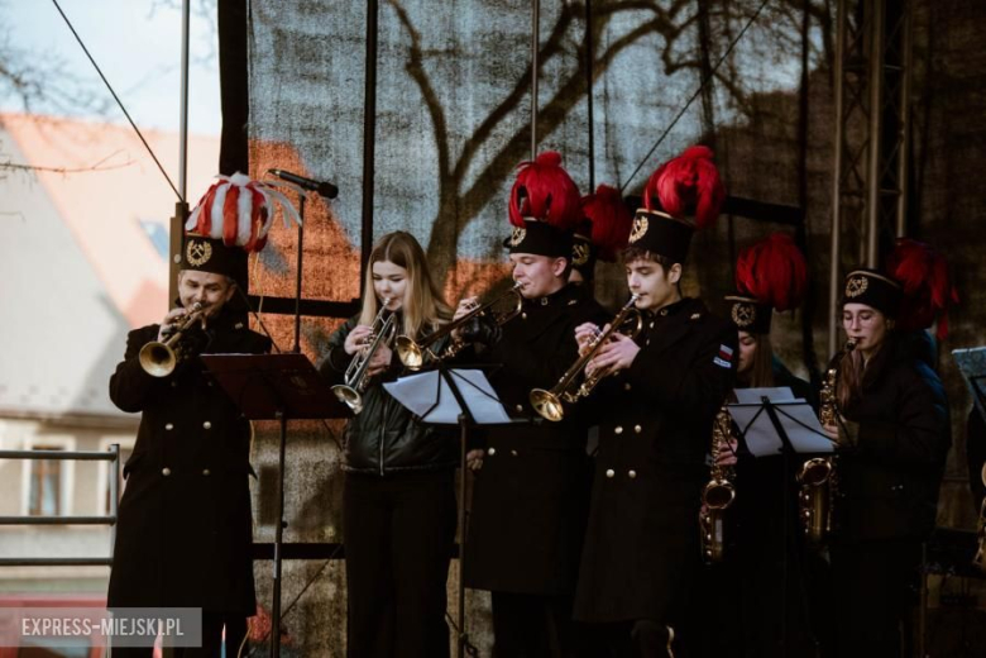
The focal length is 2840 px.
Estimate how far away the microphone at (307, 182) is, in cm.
1213.3
